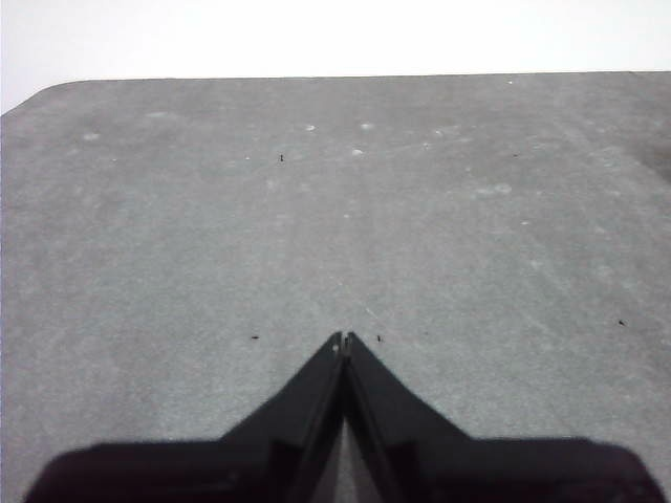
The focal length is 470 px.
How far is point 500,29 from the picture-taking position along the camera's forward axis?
683 mm

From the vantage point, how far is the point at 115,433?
0.223 m

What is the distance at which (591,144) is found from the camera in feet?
1.652

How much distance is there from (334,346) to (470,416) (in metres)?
0.139

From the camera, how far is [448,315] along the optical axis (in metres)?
0.288

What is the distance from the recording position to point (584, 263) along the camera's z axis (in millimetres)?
333

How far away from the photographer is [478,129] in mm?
537

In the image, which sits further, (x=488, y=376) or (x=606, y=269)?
(x=606, y=269)

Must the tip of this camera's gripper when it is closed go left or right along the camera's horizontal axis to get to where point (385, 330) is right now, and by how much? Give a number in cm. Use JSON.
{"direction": "right", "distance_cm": 2.5}

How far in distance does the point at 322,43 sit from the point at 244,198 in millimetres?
372

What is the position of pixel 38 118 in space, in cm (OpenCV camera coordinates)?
(-35.9, -15.7, 56.2)

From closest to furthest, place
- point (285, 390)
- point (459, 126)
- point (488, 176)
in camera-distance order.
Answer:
point (285, 390)
point (488, 176)
point (459, 126)

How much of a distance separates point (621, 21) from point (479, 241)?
553 mm

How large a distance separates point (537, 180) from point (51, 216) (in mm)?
415

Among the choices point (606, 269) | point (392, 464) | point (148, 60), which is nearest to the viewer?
point (392, 464)

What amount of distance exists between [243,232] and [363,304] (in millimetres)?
121

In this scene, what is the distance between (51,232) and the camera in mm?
364

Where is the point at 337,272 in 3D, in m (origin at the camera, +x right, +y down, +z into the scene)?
(-0.004, 0.014, 0.323)

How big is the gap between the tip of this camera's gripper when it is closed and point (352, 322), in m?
0.152

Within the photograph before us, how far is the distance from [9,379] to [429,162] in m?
0.372

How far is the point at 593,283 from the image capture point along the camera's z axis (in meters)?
0.315

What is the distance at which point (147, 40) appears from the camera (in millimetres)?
661

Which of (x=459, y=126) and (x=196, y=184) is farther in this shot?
(x=459, y=126)

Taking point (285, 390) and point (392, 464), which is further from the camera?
point (285, 390)

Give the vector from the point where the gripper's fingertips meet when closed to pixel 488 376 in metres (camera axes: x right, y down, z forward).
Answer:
(0.076, 0.039, 0.118)

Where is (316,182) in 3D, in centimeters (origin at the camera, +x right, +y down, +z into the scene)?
(-2.5, -6.3, 43.0)

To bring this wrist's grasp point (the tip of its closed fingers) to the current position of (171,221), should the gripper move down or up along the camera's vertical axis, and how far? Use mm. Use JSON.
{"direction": "up", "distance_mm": 51}
